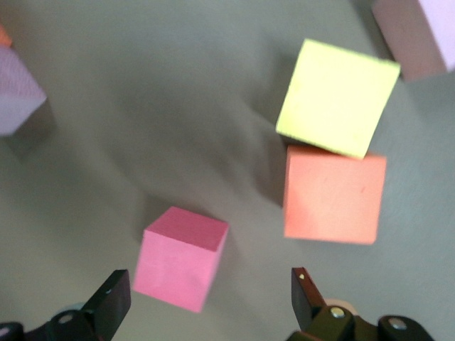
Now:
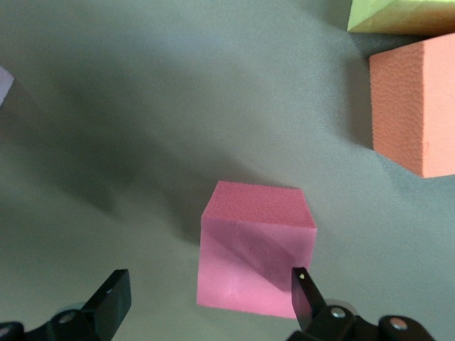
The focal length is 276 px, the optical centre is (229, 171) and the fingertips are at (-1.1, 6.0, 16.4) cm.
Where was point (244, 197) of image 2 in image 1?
[183, 221]
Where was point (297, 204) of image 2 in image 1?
[216, 233]
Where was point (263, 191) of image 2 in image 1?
[199, 220]
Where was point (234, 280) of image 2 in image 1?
[160, 277]
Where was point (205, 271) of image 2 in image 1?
[142, 267]
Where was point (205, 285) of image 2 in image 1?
[141, 277]
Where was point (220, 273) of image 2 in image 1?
[152, 271]
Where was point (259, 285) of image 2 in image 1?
[175, 283]
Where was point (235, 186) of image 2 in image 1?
[182, 212]
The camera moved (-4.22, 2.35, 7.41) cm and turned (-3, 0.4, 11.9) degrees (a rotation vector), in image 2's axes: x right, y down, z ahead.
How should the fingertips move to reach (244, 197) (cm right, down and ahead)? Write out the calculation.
Match in image 1: (183, 221)
Lens distortion: small
Corrected for the turn = (183, 221) rotated by (3, -0.4, -11.9) degrees = (191, 215)
Parallax in x = 191 - 244 = -53 px
Pixels from centre = 191 - 229 = -38 px
Depth = (focal length * move right - pixels from centre * move ahead) / parallax = (276 * (-4.22) - (-38) * 7.41) / (-53) = (-1164.72 - (-281.58)) / (-53) = -883.14 / (-53) = 16.7 cm
Right of the camera = (x - centre x) * depth / focal length = (244 - 229) * 16.7 / 276 = 0.9 cm
Down from the camera = (y - centre y) * depth / focal length = (197 - 171) * 16.7 / 276 = 1.6 cm
Offset = (right, down, depth) - fingertips = (0.9, 1.6, 16.7) - (-1.1, 6.0, 16.4) = (2.0, -4.4, 0.3) cm
Between the fingers? no
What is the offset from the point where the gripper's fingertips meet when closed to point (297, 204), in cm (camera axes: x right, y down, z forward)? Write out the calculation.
Match in image 1: (216, 233)
Lens distortion: small
Corrected for the turn = (216, 233) rotated by (3, -0.4, -11.9) degrees = (226, 220)
Parallax in x = 226 - 297 = -71 px
Pixels from centre = 226 - 229 = -3 px
Depth = (focal length * move right - pixels from centre * move ahead) / parallax = (276 * (-4.22) - (-3) * 7.41) / (-71) = (-1164.72 - (-22.23)) / (-71) = -1142.49 / (-71) = 16.1 cm
Right of the camera = (x - centre x) * depth / focal length = (297 - 229) * 16.1 / 276 = 4.0 cm
Down from the camera = (y - centre y) * depth / focal length = (204 - 171) * 16.1 / 276 = 1.9 cm
Offset = (right, down, depth) - fingertips = (4.0, 1.9, 16.1) - (-1.1, 6.0, 16.4) = (5.1, -4.1, -0.3) cm
Between the fingers? no
